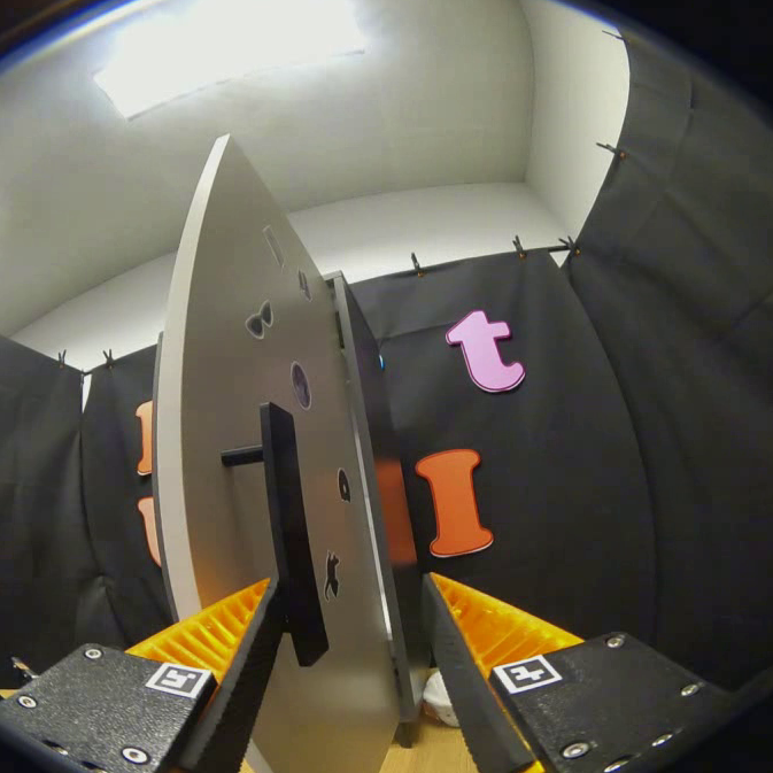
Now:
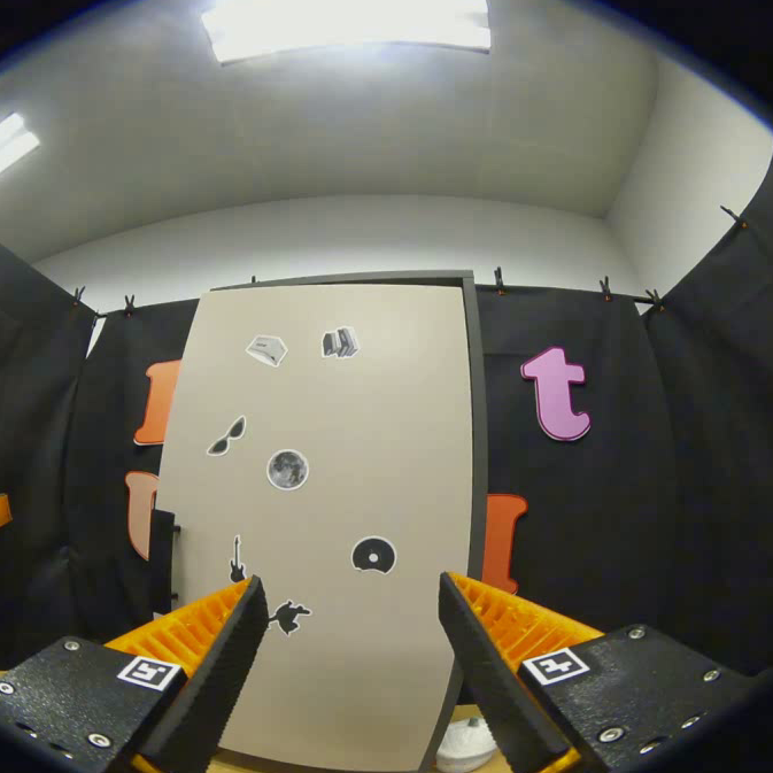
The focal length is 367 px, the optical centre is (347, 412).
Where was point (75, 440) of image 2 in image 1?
[83, 481]
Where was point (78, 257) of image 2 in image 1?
[52, 323]
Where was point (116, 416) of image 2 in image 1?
[119, 455]
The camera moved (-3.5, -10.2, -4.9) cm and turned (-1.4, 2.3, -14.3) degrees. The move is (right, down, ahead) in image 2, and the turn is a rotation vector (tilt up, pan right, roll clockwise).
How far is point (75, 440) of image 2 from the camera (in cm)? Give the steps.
Match in image 1: (83, 481)
Lens distortion: too large to triangulate
Estimated depth ≈ 100.3 cm
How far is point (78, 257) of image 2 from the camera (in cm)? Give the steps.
Match in image 1: (52, 323)
Lens distortion: too large to triangulate
Estimated depth ≈ 187.8 cm
